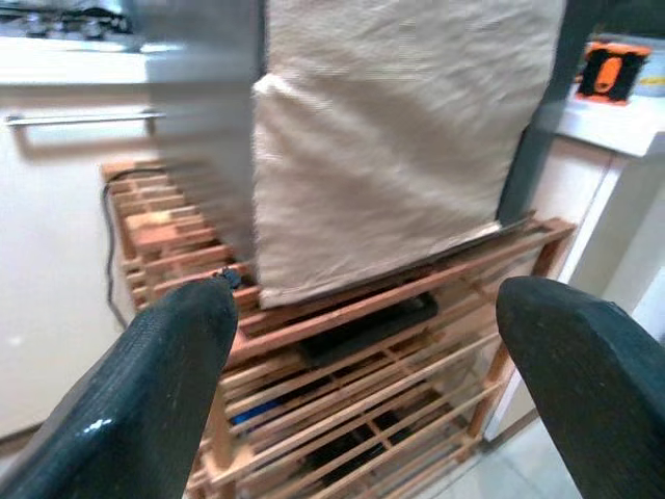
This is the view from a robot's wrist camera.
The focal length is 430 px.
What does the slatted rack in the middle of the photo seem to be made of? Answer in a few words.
Brown wood
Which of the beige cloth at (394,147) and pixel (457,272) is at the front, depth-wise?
beige cloth at (394,147)
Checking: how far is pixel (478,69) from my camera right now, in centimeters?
36.9
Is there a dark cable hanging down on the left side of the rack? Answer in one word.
Yes
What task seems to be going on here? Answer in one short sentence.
The open gripper seems to be approaching the cloth-covered appliance, but the exact task isn't clear.
